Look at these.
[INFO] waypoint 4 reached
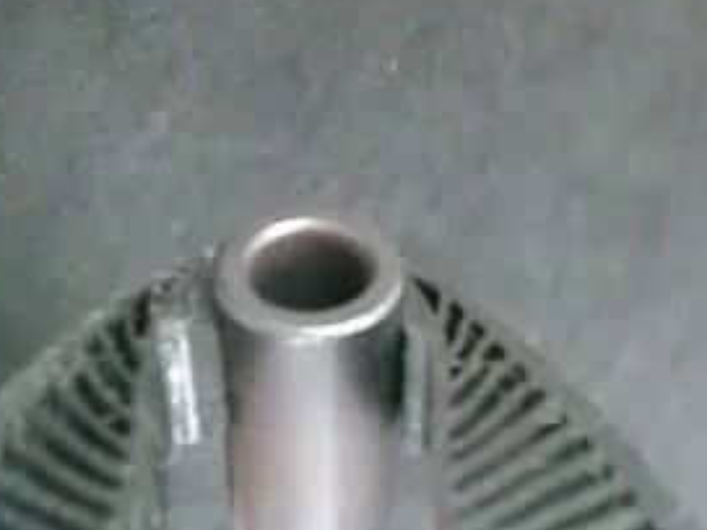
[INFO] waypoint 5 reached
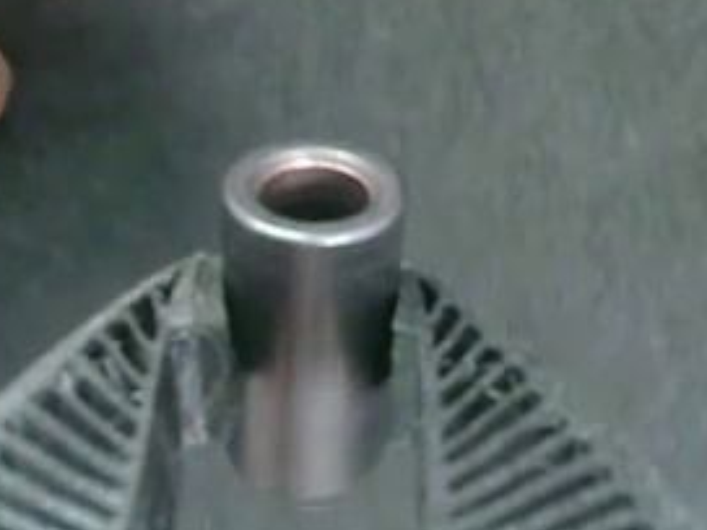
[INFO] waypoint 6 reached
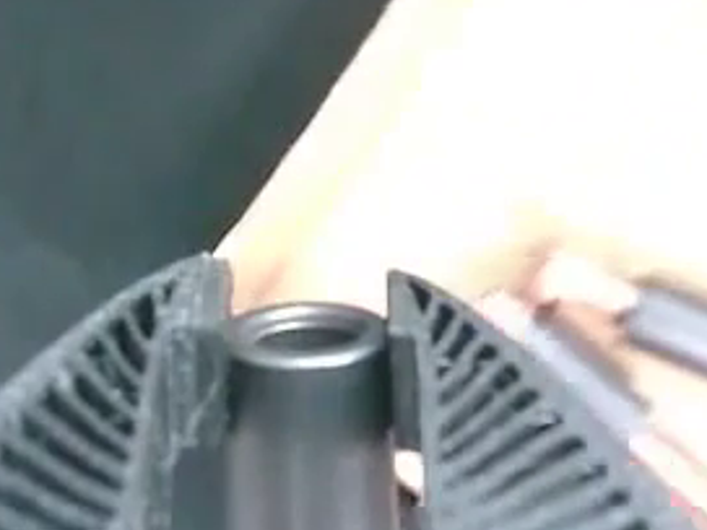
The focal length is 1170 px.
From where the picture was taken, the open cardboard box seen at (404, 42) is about 27.0 cm away.
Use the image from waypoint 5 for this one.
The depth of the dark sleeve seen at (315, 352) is 12.7 cm.
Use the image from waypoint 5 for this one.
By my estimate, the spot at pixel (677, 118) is 19.4 cm from the camera.
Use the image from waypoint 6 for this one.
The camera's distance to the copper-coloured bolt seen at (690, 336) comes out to 27.9 cm.
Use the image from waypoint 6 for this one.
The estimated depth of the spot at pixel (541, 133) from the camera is 28.9 cm.
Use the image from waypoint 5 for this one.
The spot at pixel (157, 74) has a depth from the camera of 20.8 cm.
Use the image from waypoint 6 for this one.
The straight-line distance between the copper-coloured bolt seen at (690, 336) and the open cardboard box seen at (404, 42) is 9.6 cm.
